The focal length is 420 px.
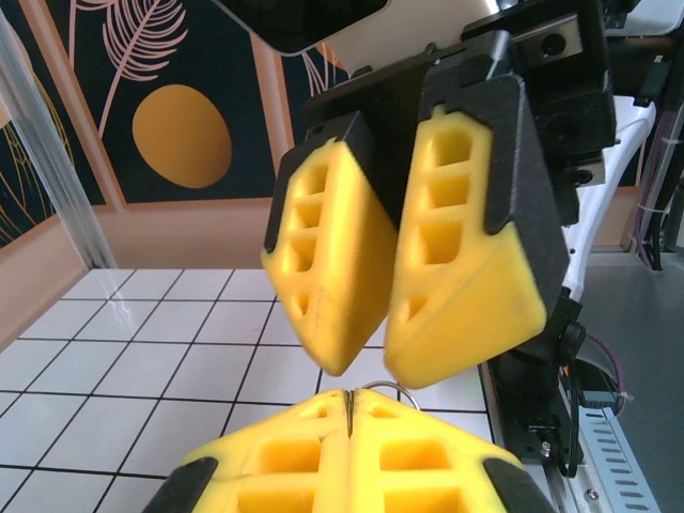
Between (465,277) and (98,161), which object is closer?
(465,277)

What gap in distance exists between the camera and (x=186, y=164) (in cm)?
75.6

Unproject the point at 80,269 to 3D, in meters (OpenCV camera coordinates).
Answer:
(-0.527, 0.022, 0.852)

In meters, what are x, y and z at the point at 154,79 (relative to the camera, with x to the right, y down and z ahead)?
(-0.301, -0.291, 0.682)

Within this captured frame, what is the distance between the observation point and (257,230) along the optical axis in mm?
805

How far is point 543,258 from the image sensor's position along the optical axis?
0.096 m

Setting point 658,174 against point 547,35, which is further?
point 658,174

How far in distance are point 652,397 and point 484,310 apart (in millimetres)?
520

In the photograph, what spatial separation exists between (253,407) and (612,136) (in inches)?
18.94

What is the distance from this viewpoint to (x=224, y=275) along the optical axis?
2.506 feet

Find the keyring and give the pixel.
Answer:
(398,387)

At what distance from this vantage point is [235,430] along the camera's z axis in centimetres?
48.6

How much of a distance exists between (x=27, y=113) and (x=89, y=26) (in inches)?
7.65

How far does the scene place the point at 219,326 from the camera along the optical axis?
2.116ft

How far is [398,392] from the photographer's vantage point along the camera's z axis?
51.0 centimetres

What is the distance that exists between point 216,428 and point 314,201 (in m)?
0.447

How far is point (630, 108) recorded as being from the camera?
0.387m

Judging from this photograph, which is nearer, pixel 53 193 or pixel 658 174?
pixel 658 174
